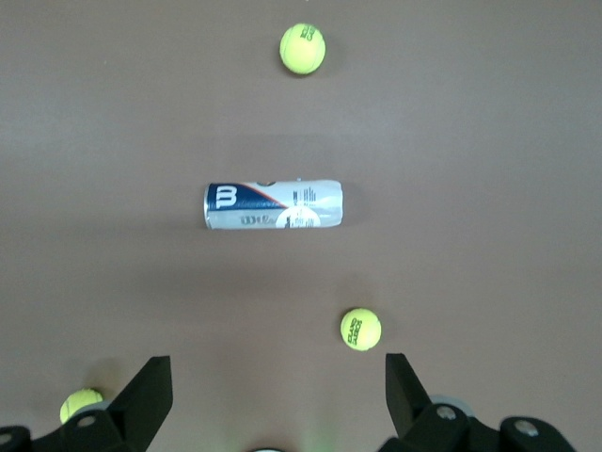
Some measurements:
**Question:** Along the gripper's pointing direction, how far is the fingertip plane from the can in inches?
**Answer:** about 15.6 inches

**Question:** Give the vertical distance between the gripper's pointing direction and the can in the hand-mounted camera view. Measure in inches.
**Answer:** 1.9 inches up

